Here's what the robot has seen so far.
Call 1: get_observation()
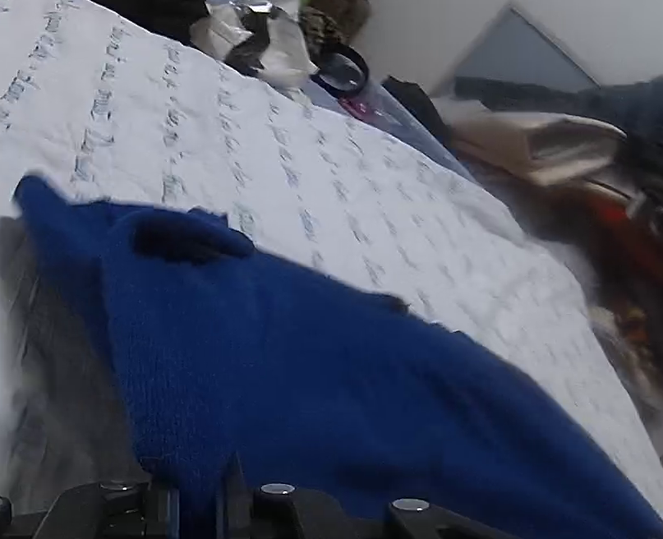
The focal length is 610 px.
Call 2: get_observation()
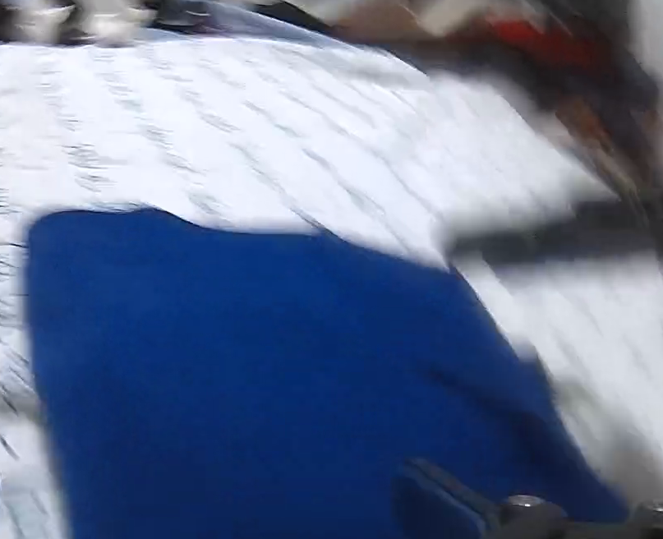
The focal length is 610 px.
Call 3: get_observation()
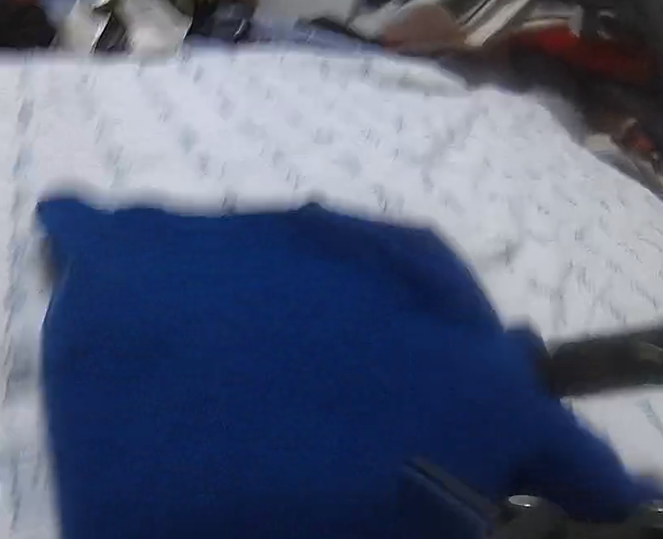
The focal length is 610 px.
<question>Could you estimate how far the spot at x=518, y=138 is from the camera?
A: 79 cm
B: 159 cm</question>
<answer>A</answer>
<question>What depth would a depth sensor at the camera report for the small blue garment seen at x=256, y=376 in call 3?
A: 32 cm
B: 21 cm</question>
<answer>B</answer>
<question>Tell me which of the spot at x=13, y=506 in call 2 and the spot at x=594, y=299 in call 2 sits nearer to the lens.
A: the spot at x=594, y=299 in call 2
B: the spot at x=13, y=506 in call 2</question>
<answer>B</answer>
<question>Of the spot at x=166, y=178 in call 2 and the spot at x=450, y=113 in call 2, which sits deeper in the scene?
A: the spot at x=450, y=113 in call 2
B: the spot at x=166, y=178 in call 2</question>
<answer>A</answer>
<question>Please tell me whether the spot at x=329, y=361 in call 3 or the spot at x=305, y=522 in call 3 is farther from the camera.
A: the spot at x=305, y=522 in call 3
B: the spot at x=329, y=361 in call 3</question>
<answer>B</answer>
